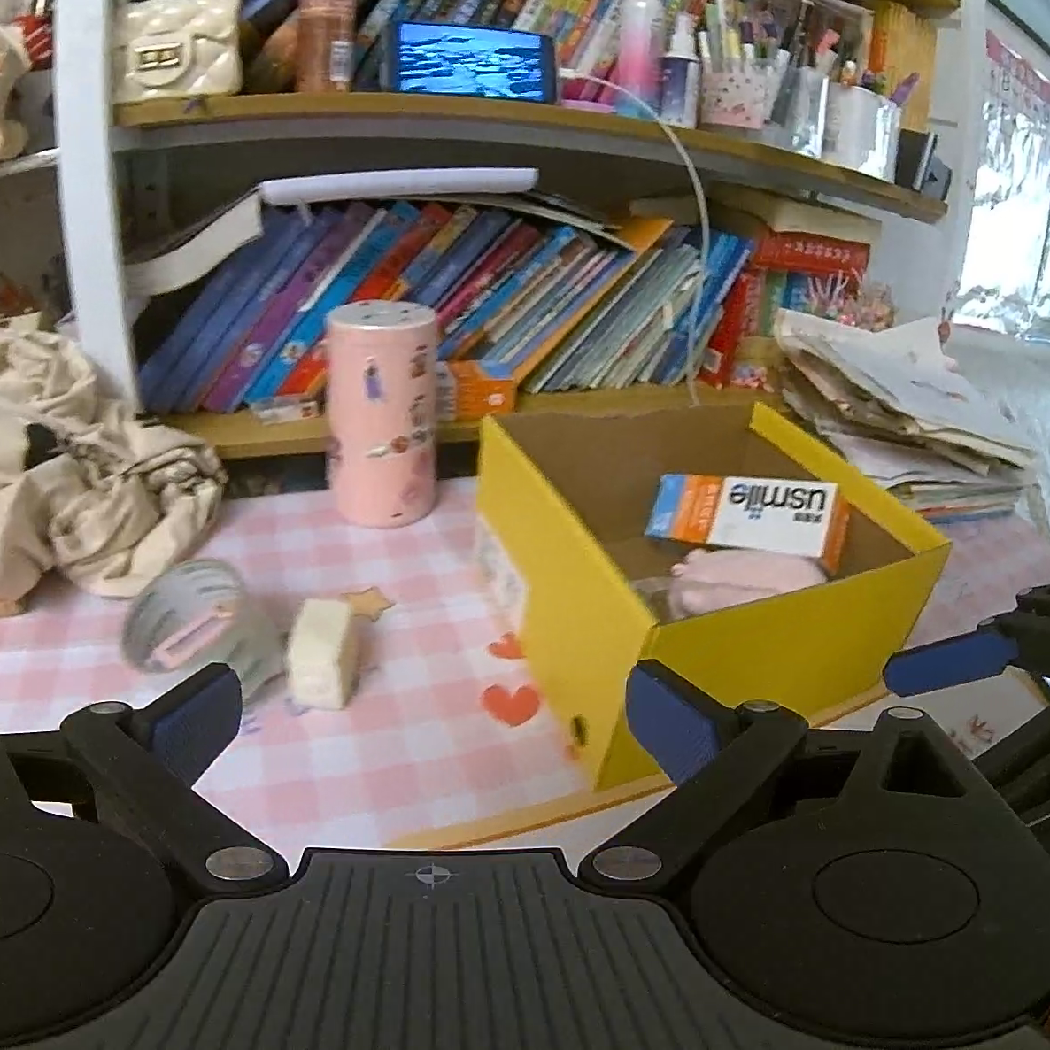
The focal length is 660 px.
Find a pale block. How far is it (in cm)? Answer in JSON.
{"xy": [323, 651], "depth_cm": 35.2}
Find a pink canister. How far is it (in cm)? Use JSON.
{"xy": [380, 418], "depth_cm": 48.0}
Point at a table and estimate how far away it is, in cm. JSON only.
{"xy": [18, 696], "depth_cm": 34.8}
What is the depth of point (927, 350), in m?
0.67
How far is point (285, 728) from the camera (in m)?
0.35
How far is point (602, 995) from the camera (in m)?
0.04
